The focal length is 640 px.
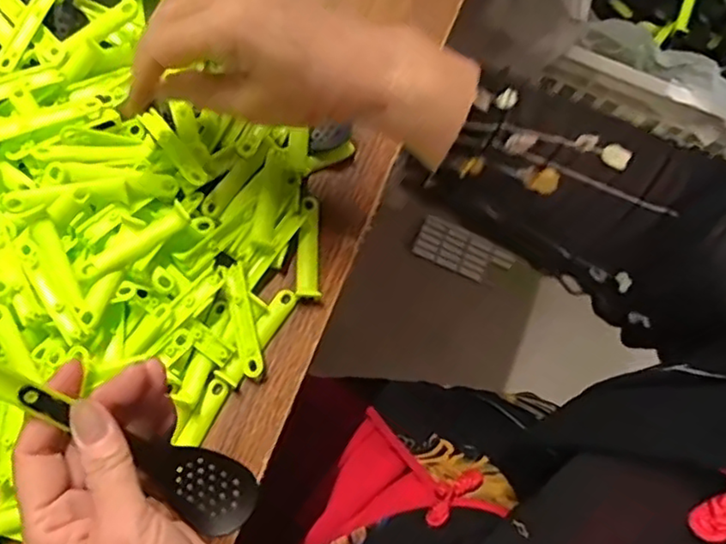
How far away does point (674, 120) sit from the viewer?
93.2 centimetres

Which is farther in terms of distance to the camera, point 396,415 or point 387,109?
point 396,415

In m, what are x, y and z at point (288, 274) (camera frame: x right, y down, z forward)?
(-0.053, 0.003, 0.430)

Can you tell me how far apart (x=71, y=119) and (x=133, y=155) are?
45 millimetres

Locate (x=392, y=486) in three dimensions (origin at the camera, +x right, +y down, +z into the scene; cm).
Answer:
(1.8, 15.8, 46.5)

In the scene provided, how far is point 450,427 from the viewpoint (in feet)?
1.661

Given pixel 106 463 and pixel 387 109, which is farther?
pixel 387 109

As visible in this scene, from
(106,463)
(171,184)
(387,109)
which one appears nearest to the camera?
(106,463)

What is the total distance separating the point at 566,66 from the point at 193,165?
657mm

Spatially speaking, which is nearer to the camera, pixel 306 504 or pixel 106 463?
pixel 106 463

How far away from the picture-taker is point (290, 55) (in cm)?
33.4

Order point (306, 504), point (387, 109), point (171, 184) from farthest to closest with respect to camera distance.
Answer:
point (306, 504), point (171, 184), point (387, 109)

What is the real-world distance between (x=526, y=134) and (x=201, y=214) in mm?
201

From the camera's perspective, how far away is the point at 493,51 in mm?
902

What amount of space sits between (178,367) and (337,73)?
19.9 cm

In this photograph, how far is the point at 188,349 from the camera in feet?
1.279

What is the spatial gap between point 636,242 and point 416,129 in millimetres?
139

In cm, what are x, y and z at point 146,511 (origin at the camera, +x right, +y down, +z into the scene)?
(-9.2, 10.2, 25.1)

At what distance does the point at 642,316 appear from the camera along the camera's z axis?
1.354 feet

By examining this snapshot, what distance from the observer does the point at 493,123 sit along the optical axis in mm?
367

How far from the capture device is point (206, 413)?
0.384 m

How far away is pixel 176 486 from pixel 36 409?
0.280 feet

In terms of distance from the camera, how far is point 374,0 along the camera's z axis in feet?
1.713
